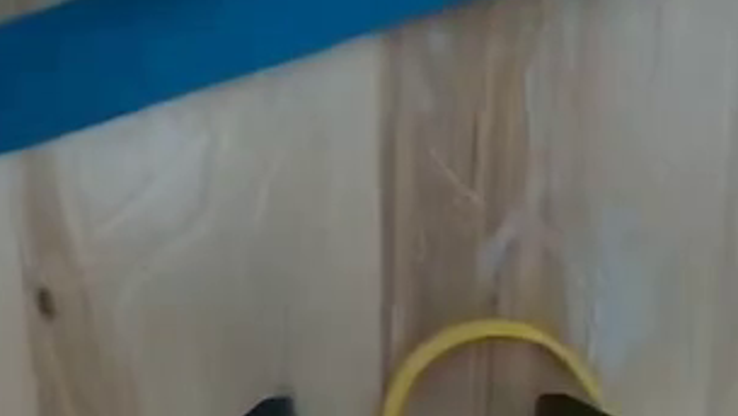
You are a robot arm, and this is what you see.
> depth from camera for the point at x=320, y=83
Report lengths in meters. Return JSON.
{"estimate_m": 0.089}
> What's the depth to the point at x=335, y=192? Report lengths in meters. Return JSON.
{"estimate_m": 0.092}
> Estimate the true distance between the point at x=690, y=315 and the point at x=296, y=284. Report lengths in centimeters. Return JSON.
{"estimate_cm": 4.9}
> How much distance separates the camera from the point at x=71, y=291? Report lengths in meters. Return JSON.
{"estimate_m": 0.091}
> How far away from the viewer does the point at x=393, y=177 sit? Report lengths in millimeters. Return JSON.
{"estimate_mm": 92}
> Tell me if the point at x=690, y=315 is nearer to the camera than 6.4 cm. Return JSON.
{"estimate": false}
